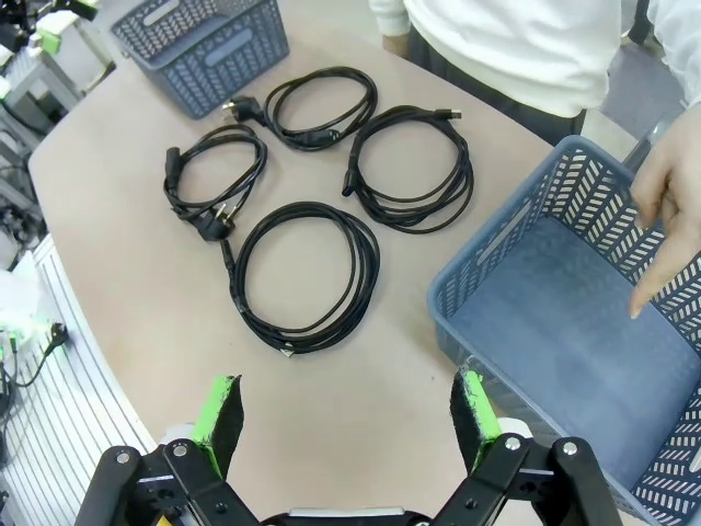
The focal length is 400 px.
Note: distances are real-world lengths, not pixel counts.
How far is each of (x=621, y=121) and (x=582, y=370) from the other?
5.196 feet

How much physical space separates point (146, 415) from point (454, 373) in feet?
1.155

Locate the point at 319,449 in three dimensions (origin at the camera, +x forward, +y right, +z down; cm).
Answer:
(36.5, -3.0, 17.7)

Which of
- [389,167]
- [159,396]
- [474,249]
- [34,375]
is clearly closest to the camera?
[474,249]

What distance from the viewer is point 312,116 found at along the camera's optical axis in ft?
1.724

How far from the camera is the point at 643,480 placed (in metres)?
0.281

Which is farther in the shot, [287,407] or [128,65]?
[128,65]

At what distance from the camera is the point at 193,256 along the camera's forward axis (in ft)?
1.542

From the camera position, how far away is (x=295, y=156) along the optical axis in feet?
1.646

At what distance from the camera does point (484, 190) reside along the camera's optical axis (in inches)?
17.36

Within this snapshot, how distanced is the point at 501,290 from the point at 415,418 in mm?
156

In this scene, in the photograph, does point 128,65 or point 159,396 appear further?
point 128,65

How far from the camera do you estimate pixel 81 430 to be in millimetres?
554

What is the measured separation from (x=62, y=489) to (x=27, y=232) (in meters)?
1.833

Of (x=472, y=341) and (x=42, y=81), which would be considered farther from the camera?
(x=42, y=81)

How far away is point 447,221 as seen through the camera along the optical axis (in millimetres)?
426

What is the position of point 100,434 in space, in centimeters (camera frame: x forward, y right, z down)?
(54.6, -43.1, 28.2)

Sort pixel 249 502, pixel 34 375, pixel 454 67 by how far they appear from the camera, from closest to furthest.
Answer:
pixel 249 502 < pixel 454 67 < pixel 34 375

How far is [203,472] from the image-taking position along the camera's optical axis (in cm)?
8.9

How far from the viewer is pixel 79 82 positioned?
1.996m

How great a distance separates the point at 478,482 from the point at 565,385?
0.323 meters

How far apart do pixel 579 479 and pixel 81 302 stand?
0.597m

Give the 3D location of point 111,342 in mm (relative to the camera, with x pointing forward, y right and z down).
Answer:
(446, -312, 93)
